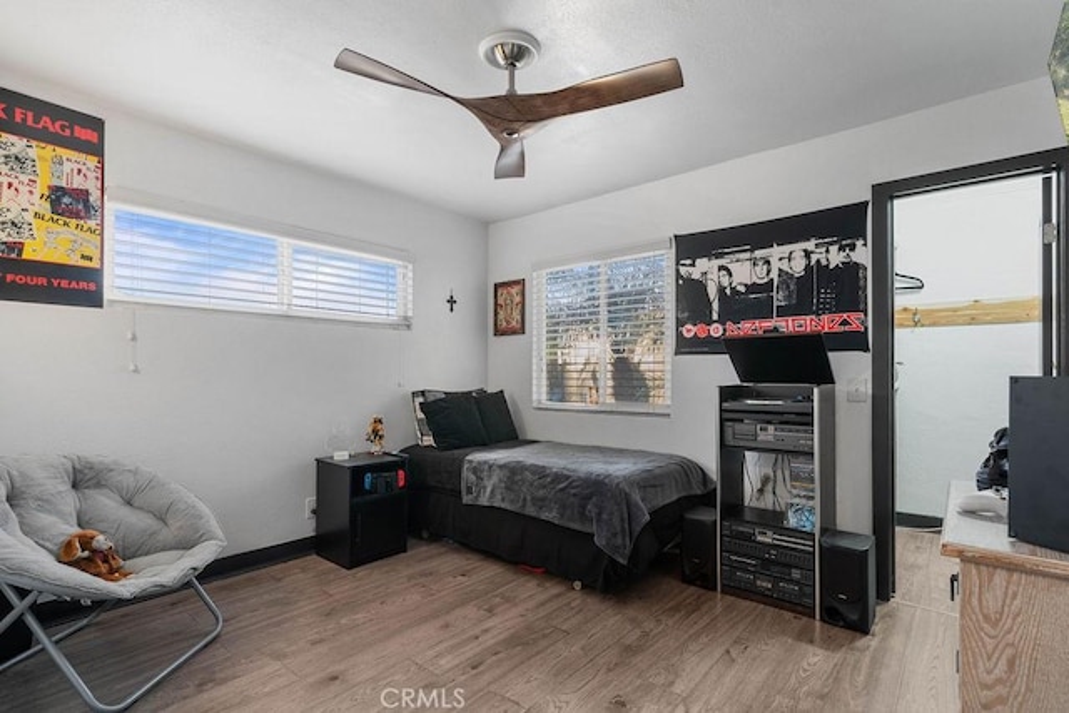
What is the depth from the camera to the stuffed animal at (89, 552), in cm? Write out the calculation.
Edge pixels: (61, 545), (130, 572)
Real span parallel to the image plane ≈ 30.0 cm
Span in the image = √((130 − 61)² + (572 − 545)²) = 74 px
Focal length ≈ 510 px
Distance from the camera = focal length × real span ÷ span in the image = 510 × 30.0 ÷ 74 = 206.8 cm
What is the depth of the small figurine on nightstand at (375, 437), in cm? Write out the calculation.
Edge pixels: (376, 415), (374, 454)
Real span parallel to the image plane ≈ 27.8 cm
Span in the image = √((376 − 374)² + (454 − 415)²) = 39 px
Distance from the camera = focal length × real span ÷ span in the image = 510 × 27.8 ÷ 39 = 363.5 cm
